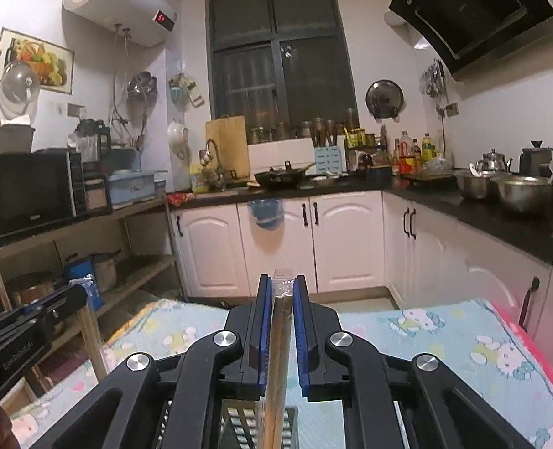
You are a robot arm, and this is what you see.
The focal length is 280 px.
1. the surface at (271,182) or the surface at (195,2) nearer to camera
The surface at (271,182) is in front.
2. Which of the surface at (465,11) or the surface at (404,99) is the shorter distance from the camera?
Closer: the surface at (465,11)
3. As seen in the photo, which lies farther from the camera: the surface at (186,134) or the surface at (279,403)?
It would be the surface at (186,134).
